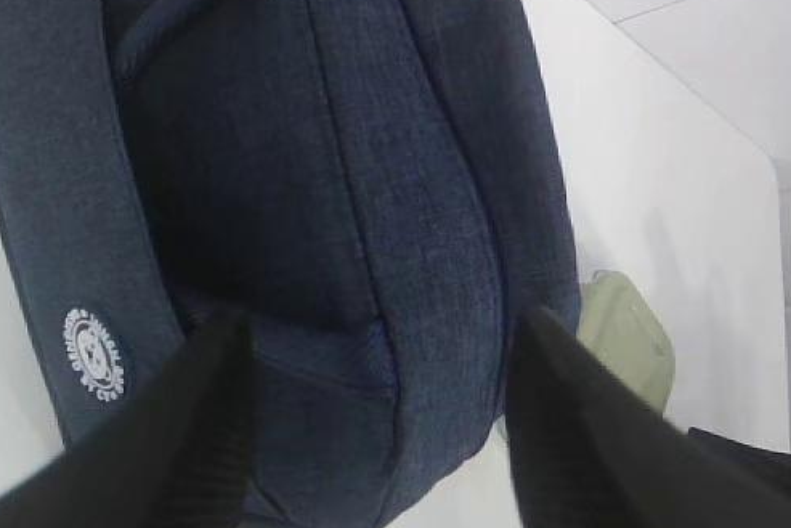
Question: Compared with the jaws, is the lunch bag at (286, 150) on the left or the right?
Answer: left

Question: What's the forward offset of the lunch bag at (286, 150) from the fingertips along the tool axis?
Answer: 8.8 centimeters

